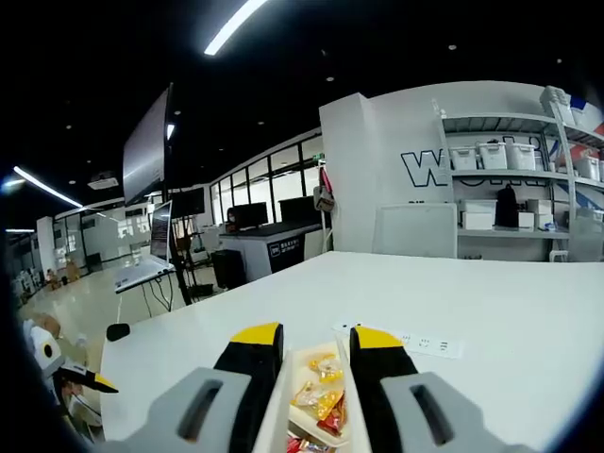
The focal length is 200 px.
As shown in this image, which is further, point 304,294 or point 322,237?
point 322,237

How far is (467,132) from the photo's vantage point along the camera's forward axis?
58.50 inches

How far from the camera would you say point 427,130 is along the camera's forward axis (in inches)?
73.00

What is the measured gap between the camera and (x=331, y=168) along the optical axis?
2536 mm

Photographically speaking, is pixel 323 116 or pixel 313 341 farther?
pixel 323 116

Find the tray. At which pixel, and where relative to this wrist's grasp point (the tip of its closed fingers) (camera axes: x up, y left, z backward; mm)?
[310,351], offset (-148, 18, -180)

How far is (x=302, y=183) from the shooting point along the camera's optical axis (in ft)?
11.913

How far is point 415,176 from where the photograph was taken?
2.096m

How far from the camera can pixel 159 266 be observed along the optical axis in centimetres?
58.0

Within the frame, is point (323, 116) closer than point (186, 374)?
No

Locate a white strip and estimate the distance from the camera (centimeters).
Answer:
(415, 342), 31.5 centimeters

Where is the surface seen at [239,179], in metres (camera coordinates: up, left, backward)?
(1.492, 1.976, -4.873)

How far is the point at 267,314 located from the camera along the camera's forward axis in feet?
1.654

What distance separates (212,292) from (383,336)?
286.4 cm

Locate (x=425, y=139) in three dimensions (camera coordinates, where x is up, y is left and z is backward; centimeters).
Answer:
(116.1, -133.6, -190.7)

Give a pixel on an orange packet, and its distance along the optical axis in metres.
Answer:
(320, 398), 0.202 metres

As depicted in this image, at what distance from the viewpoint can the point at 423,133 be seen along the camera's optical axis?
1900 millimetres

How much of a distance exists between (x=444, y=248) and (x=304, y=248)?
1773 millimetres

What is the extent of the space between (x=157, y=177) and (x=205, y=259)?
4.096 m

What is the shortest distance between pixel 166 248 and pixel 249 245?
1.787 metres
